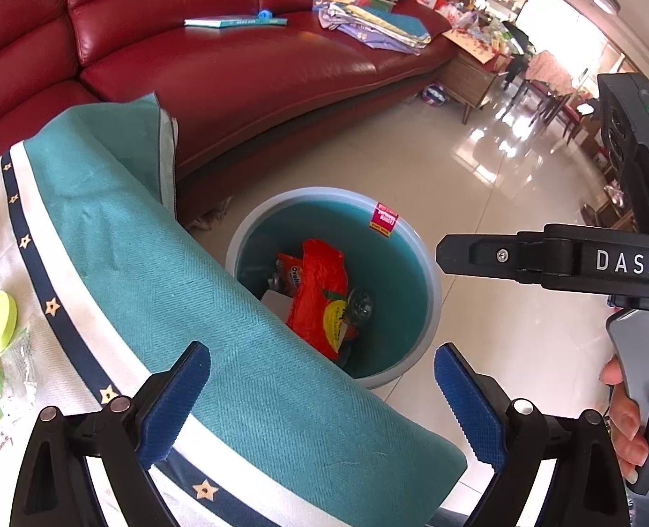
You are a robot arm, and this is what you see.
1. which one is more distant the surface at (371, 165) or the surface at (318, 468)
surface at (371, 165)
2. Ranking the surface at (164, 167) and the surface at (471, 66) by distance from the camera, which comes out farther?
surface at (471, 66)
3. In three-dimensional space, how far apart are the surface at (112, 95) and the surface at (318, 468)? Use cm.
68.5
4. Calculate the distance from the surface at (164, 167) to the surface at (371, 165). Use cm.
83.8
5. Estimate depth: the surface at (112, 95). Use cm.
39.2
6. I'm wondering how far the surface at (471, 66) is from the surface at (380, 433). Use cm.
183.4
7. What's the distance from my viewpoint to the surface at (108, 235)? Use cm.
19.0
8. depth from camera for the surface at (380, 433)
Use cm.
17.3
